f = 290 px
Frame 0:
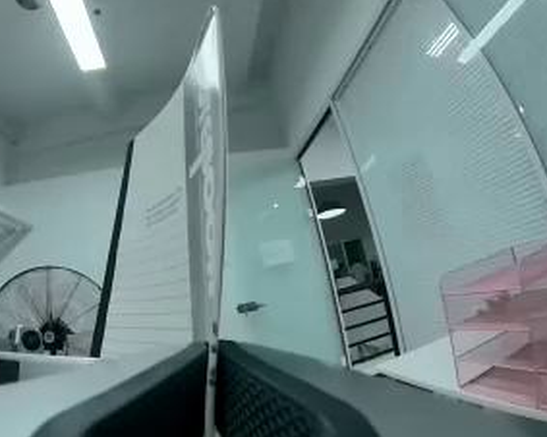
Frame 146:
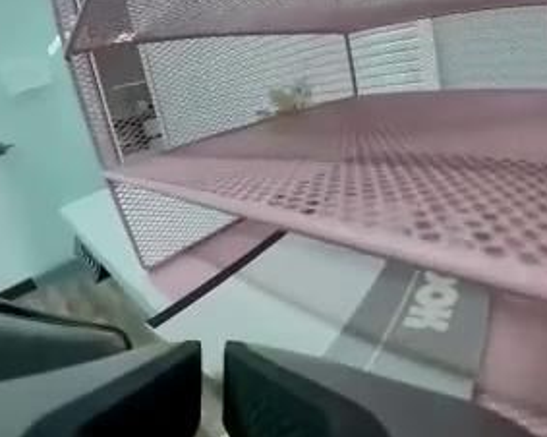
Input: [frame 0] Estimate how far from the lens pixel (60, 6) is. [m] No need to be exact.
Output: roughly 1.1m
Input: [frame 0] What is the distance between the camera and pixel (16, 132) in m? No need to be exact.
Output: roughly 2.4m
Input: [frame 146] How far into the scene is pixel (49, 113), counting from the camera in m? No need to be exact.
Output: roughly 1.4m
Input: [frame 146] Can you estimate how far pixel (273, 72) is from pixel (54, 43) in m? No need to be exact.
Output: roughly 1.7m
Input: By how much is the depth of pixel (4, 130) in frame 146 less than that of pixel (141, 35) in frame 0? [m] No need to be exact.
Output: 0.8m
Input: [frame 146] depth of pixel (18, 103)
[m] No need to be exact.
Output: roughly 1.3m
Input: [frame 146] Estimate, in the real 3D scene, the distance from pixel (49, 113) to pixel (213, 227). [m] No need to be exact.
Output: roughly 1.9m
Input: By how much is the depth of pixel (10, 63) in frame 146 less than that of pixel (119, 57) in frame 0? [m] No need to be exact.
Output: 1.0m
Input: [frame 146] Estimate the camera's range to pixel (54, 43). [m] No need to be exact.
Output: roughly 1.4m
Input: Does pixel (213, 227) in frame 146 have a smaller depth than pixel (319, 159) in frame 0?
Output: yes
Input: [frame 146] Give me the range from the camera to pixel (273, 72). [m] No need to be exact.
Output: roughly 0.8m
